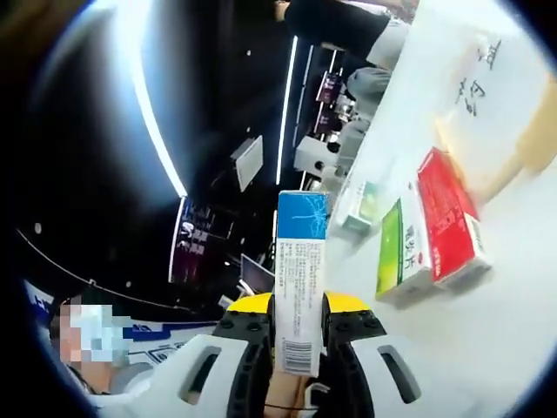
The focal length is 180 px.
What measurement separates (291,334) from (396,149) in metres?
0.40

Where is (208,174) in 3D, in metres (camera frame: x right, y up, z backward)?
(-1.497, 0.629, -2.841)

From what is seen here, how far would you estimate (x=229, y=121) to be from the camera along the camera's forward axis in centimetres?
271.5

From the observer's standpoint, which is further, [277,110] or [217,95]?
[277,110]

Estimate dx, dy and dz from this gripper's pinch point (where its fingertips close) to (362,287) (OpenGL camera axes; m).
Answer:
(0.091, -0.063, -0.128)

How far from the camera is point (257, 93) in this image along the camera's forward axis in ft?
9.65

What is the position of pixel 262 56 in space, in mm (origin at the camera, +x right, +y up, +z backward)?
(-627, 2858, -2454)

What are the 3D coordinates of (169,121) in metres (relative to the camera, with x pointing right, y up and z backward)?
(-1.585, 1.123, -1.689)

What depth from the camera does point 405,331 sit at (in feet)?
0.37

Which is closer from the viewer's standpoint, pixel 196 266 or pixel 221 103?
pixel 196 266

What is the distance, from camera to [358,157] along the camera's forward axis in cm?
105.9

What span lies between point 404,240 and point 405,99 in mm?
420

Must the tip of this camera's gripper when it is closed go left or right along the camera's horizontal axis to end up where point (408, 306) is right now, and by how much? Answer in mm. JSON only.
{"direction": "right", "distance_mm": 88}

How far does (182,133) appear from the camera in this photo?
6.523 feet

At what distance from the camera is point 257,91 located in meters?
2.89

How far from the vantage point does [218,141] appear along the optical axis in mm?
2715

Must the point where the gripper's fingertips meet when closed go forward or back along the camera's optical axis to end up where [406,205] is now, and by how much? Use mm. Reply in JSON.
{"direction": "forward", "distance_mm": 43}

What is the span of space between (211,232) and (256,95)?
3.08m

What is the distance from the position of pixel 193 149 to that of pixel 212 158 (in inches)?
18.96

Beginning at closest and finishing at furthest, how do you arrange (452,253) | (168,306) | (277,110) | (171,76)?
(452,253), (171,76), (168,306), (277,110)

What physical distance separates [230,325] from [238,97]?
3362 millimetres

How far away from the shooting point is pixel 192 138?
2200 millimetres

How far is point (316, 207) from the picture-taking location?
0.11 metres

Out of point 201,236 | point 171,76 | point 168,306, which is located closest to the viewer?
point 201,236

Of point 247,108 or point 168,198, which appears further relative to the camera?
point 247,108

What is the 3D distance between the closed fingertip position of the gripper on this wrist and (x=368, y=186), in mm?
315

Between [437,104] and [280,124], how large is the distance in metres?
4.29
